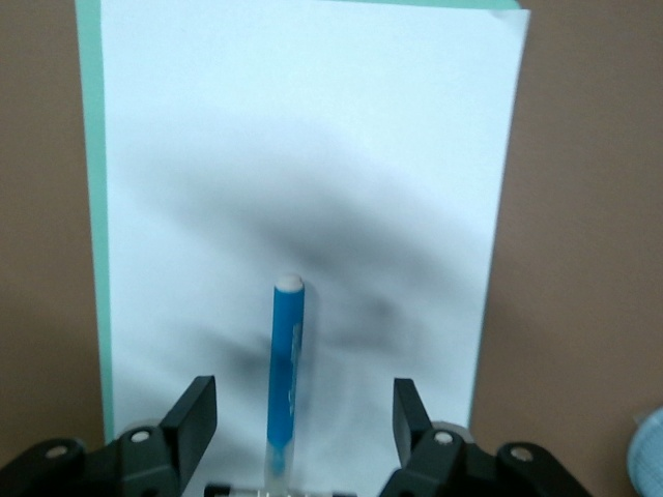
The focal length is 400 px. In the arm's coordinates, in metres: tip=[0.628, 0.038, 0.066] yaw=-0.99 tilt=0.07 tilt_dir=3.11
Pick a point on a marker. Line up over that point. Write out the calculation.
Marker: at (284, 373)
Where the gripper would land: (318, 336)
Offset right in the image ~ -0.017 m
Offset up in the image ~ -0.017 m
Image right, in the arm's axes = (cos(yaw), sin(yaw)) = (cos(-0.99), sin(-0.99)) = (0.549, -0.836)
Image up, in the arm's axes = (-sin(yaw), cos(yaw)) = (0.836, 0.549)
Move = offset right * image right + offset up * image up = -0.017 * (0.549, -0.836) + (-0.017) * (0.836, 0.549) = (-0.024, 0.005) m
Goal = tip + move = (0.628, 0.038) + (-0.024, 0.005) = (0.604, 0.043) m
Distance to move = sqrt((-0.024)**2 + 0.005**2) = 0.025 m
Already lined up (within 0.02 m)? 0.025 >= 0.02, so no
